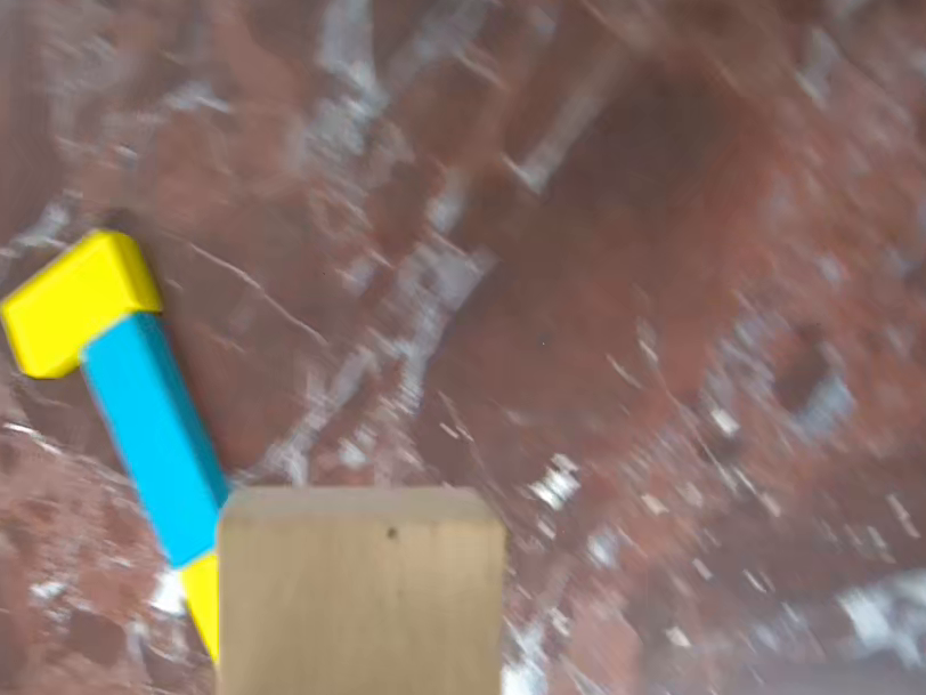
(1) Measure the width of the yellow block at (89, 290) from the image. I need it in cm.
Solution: ~3.4cm
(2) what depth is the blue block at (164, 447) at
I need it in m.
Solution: ~0.290m
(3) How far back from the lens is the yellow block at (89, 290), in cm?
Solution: ~29.9cm
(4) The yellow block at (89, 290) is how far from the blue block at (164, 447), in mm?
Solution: ~65mm
